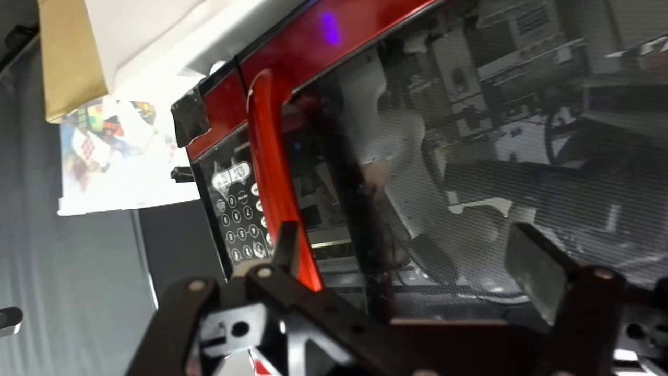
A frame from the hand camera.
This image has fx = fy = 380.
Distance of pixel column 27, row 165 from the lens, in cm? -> Roughly 158 cm.
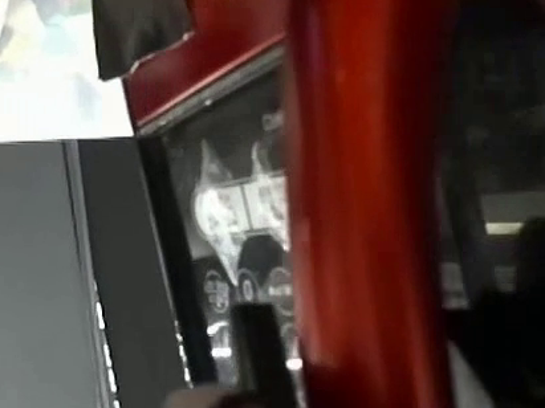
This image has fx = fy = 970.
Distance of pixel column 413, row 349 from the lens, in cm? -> Roughly 13 cm.
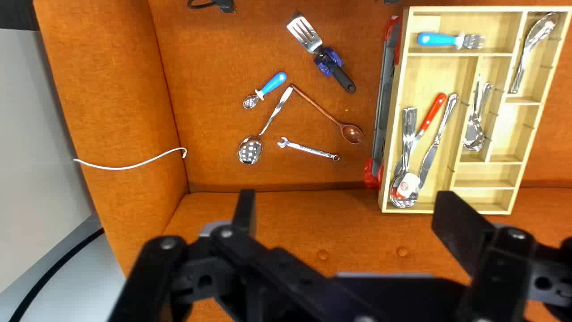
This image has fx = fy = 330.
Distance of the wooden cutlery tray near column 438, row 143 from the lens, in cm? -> Roughly 66 cm.
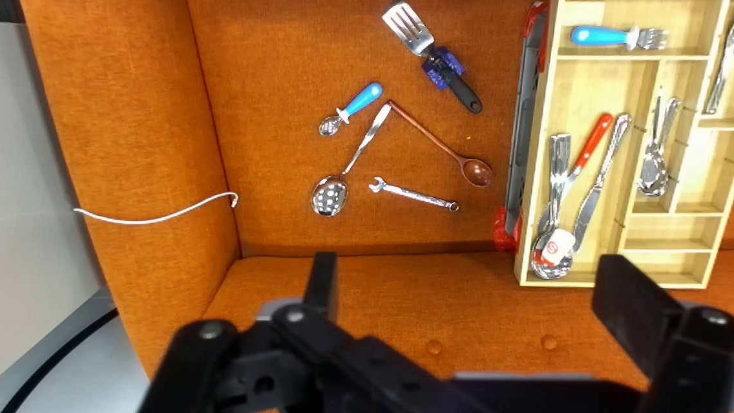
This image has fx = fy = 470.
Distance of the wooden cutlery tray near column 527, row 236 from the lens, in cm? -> Roughly 67 cm.
